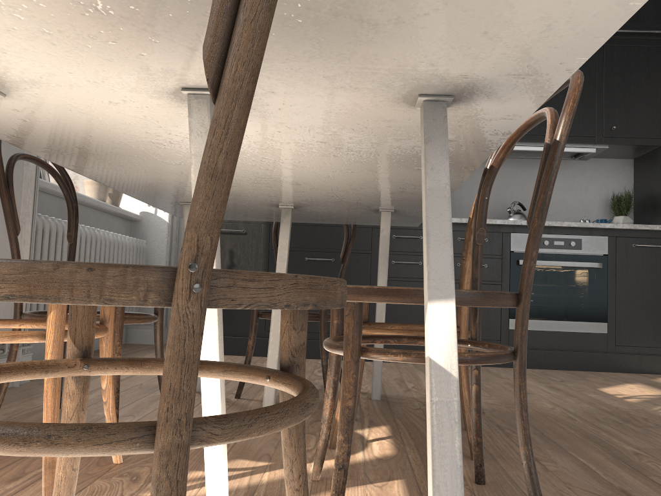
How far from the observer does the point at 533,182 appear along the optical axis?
14.3ft

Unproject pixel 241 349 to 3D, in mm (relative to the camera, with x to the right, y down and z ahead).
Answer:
(-581, 624, 3718)

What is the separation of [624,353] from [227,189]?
3850 millimetres

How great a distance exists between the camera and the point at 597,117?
3.96 m

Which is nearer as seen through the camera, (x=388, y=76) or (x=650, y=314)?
(x=388, y=76)

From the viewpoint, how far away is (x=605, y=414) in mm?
2254

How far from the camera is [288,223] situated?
2113mm

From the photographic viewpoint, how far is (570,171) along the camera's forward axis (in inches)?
171

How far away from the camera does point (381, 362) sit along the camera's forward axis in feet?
7.57

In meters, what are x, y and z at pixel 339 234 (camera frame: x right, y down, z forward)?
(0.06, -0.12, 3.76)

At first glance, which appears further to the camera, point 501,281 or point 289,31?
point 501,281

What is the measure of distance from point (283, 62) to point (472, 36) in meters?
0.26

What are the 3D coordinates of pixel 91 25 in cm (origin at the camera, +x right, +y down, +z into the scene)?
(-29, -28, 70)

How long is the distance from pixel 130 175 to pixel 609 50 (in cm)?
363

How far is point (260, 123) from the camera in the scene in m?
1.08

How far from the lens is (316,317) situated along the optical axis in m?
2.27

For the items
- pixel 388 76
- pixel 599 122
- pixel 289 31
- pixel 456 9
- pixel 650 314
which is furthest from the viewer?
pixel 599 122

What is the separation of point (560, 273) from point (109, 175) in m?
2.96

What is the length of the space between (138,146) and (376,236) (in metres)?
2.56

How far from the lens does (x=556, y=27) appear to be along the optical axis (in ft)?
2.16

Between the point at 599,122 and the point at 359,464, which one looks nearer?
the point at 359,464

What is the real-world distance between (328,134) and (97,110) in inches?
17.0

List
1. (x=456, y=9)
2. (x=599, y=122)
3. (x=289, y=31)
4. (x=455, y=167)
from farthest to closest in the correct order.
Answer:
1. (x=599, y=122)
2. (x=455, y=167)
3. (x=289, y=31)
4. (x=456, y=9)
